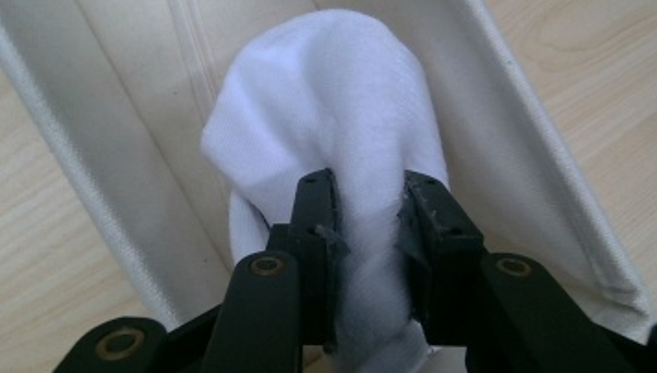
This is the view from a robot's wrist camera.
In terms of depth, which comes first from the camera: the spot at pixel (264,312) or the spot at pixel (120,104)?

the spot at pixel (264,312)

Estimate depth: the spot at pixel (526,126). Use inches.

4.0 inches

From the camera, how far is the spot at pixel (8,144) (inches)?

7.1 inches

